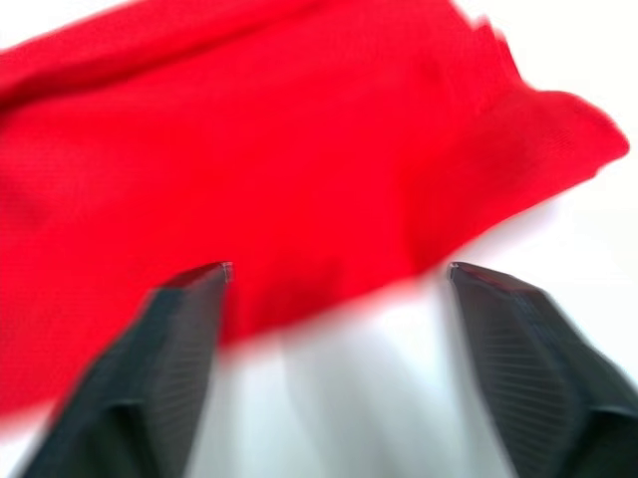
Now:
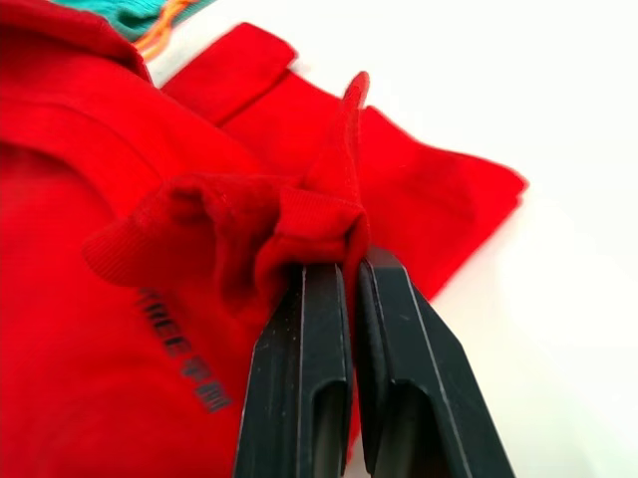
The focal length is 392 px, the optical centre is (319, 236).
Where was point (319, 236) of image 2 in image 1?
moved
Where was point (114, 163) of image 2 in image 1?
out of view
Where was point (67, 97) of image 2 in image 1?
out of view
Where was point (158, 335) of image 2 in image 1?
out of view
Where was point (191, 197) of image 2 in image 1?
moved
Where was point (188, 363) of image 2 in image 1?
out of view
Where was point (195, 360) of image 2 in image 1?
out of view
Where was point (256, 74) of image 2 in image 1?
out of view
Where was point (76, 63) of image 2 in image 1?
out of view
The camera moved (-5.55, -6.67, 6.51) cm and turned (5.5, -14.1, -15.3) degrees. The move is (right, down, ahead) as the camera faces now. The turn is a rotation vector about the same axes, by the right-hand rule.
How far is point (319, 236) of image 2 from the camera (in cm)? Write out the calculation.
In image 1: it moved, so can't triangulate
Depth by eye ≈ 7.3 cm
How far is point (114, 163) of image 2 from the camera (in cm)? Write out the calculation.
In image 1: out of view, so can't triangulate
Depth by eye ≈ 15.8 cm
